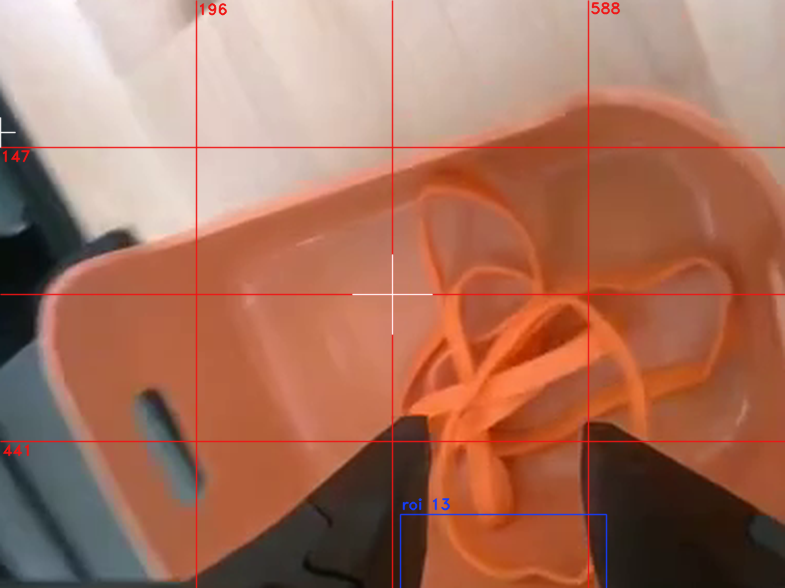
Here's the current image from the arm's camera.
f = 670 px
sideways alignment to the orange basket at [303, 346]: Left: 5.3 cm.
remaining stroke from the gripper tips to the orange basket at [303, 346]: 8.7 cm.
